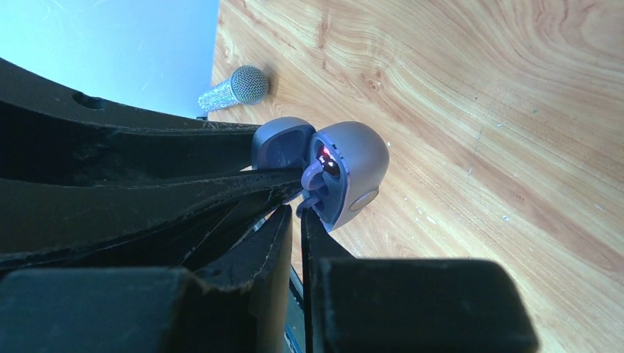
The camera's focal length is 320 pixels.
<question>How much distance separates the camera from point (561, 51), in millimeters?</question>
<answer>Around 160 mm.</answer>
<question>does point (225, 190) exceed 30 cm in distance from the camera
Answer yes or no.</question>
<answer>No.</answer>
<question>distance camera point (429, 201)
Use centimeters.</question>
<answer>Around 23.7 cm.</answer>
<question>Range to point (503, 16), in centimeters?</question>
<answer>Around 18.0 cm.</answer>
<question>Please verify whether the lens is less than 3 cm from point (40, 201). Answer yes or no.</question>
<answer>No.</answer>
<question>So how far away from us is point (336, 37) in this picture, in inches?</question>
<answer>Around 11.9 in.</answer>
